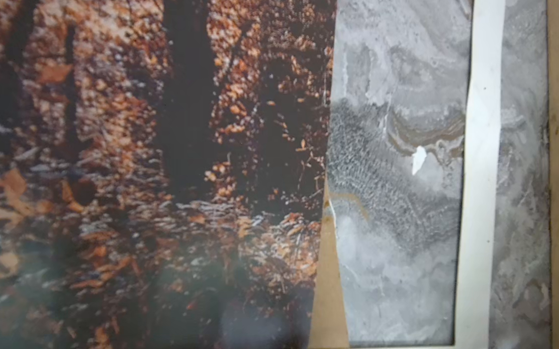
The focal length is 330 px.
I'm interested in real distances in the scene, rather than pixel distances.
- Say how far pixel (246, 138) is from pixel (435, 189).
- approximately 8.8 centimetres
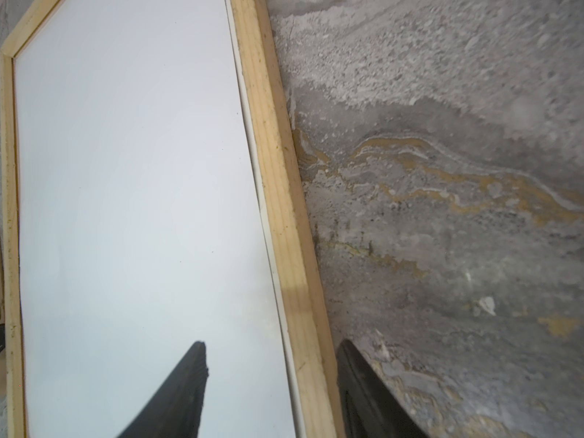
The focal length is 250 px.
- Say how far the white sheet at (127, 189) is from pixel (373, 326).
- approximately 18.4 centimetres
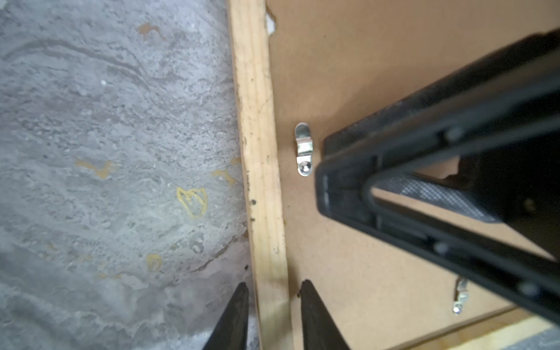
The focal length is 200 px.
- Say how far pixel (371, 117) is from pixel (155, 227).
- approximately 11.0 centimetres
